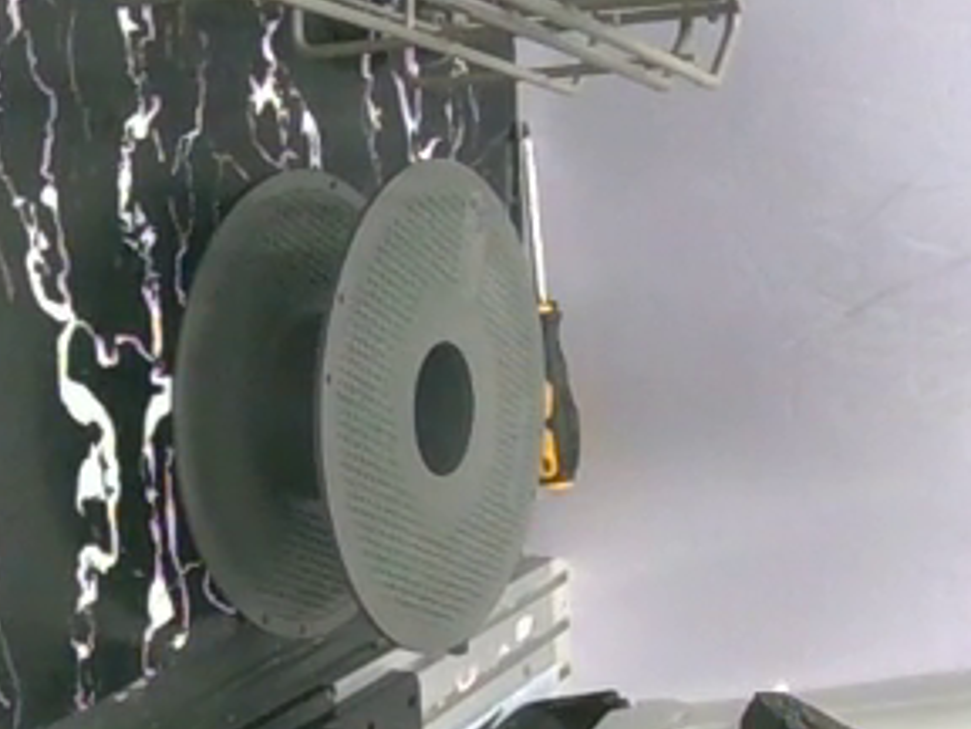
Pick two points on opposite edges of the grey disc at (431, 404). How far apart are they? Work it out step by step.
Physical span ≈ 19.3 cm
Opposite edges: (431, 163), (431, 649)
Apparent span = 649 - 163 = 486 px
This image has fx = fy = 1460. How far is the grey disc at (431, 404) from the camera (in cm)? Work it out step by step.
Distance = focal length × physical span / apparent span = 1460 × 19.3 / 486 = 58.0 cm
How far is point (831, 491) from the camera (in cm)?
76.9
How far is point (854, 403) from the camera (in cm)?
75.2
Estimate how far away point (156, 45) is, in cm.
52.8
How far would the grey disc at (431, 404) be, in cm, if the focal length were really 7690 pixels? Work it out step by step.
Distance = focal length × physical span / apparent span = 7690 × 19.3 / 486 = 305.4 cm
